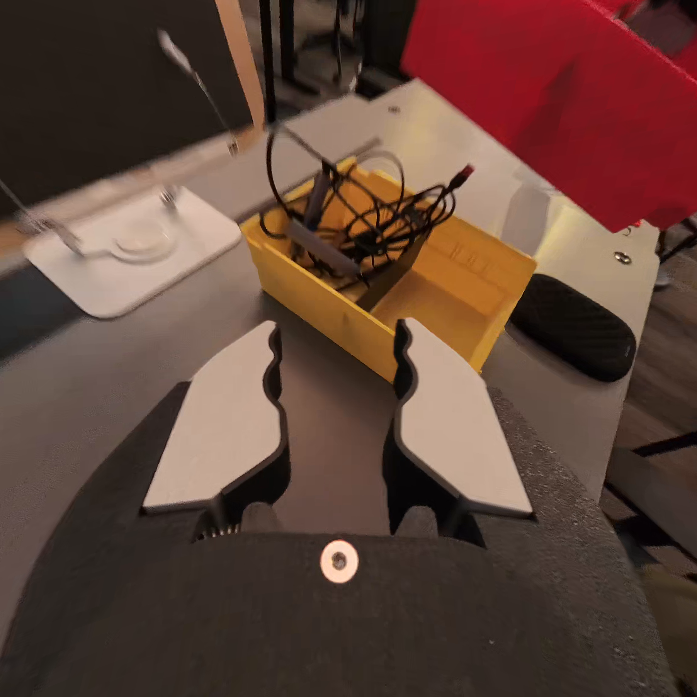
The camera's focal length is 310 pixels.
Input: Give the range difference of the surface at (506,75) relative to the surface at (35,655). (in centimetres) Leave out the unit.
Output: 21.7
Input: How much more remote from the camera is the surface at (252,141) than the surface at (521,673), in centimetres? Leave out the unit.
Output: 32.5
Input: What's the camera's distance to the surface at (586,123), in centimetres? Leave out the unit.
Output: 25.3
